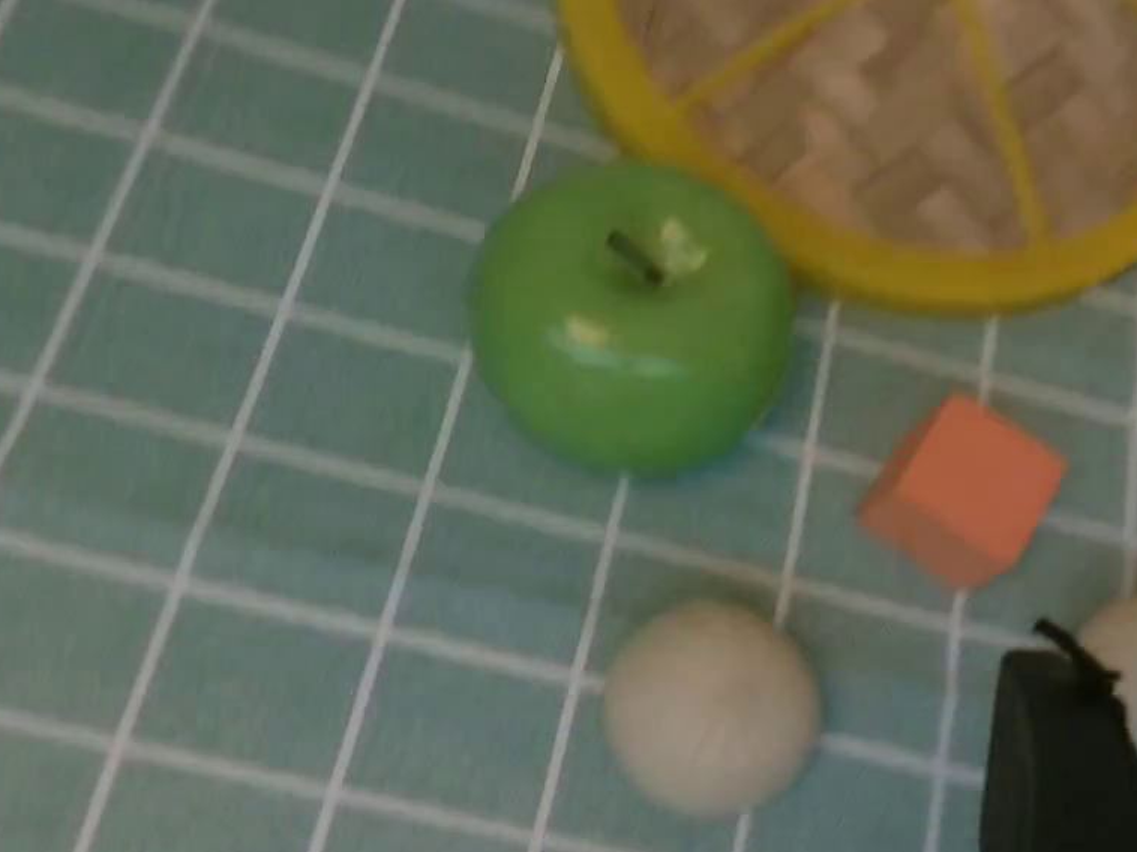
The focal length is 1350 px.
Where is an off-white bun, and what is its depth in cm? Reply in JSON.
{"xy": [713, 707], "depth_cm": 30.0}
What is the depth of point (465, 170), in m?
0.380
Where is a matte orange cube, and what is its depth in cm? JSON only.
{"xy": [959, 497], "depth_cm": 33.8}
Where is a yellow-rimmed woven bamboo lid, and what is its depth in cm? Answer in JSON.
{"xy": [899, 36], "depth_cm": 39.6}
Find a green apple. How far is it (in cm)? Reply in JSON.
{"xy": [633, 309], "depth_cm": 30.0}
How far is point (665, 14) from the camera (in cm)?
39.1
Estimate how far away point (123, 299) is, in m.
0.343
